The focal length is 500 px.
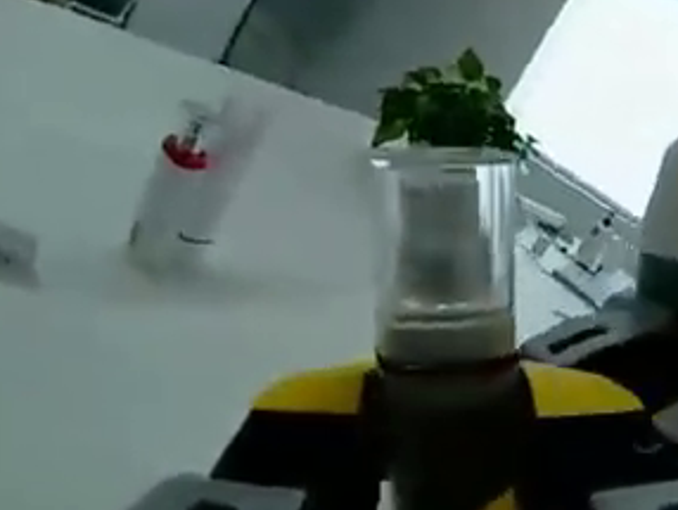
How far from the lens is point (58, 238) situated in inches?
16.69

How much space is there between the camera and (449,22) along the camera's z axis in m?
2.717

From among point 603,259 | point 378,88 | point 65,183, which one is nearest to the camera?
point 65,183

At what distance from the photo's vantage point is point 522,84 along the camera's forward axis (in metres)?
2.449

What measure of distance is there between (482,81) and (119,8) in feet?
5.209

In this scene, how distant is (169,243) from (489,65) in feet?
8.366

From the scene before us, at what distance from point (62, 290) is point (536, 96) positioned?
2578 millimetres

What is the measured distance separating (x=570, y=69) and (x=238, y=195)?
2.267 m

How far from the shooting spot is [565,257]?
1.413m

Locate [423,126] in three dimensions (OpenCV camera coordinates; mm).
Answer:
(184, -283, 1070)

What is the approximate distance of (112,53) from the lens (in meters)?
0.889

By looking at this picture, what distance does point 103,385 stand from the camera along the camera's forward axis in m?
0.332

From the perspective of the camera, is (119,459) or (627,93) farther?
(627,93)

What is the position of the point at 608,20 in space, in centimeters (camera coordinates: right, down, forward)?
(140.4, -121.3, 214.4)

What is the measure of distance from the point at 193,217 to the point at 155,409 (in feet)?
0.650

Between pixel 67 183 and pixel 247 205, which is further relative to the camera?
pixel 247 205

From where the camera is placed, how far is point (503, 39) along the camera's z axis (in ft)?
8.223

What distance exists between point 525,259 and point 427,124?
420 millimetres

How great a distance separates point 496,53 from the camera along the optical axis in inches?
99.75

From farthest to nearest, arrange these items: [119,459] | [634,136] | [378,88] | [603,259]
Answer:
[378,88], [634,136], [603,259], [119,459]

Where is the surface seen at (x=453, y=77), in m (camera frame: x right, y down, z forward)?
(0.273, -0.428, 1.131)

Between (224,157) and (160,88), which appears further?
(160,88)

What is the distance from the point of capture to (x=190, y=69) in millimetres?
1089
